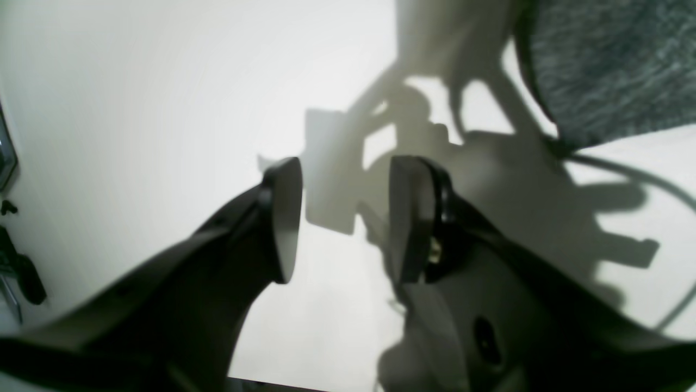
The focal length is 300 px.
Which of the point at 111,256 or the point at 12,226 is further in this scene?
the point at 12,226

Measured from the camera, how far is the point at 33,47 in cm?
28.0

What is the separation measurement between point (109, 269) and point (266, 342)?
281mm

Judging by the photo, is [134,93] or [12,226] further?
[12,226]

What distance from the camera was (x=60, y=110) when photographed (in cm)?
29.6

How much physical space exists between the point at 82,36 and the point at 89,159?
0.128 m

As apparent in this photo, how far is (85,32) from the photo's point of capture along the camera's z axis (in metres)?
0.223

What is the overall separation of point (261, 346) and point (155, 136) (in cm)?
19.2

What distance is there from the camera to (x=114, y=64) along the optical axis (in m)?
0.218

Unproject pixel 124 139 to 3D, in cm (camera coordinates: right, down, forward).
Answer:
(-19.5, -5.1, 25.0)

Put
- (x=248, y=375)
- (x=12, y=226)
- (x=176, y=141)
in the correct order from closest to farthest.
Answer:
(x=176, y=141) → (x=248, y=375) → (x=12, y=226)

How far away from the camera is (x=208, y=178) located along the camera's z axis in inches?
8.27

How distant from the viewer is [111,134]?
0.848 feet

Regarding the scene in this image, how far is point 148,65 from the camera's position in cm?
19.8

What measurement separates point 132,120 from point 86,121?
0.089 meters

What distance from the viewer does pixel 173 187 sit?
0.778 feet

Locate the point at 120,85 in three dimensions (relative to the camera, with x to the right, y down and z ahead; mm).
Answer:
(-178, -87, 223)

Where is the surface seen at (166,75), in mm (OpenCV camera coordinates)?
(-124, -81, 194)

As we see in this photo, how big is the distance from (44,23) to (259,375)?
0.371 m

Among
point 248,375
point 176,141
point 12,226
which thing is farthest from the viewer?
point 12,226

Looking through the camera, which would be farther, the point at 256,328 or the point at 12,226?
the point at 12,226

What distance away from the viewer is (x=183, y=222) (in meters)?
0.250

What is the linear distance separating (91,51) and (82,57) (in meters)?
0.019
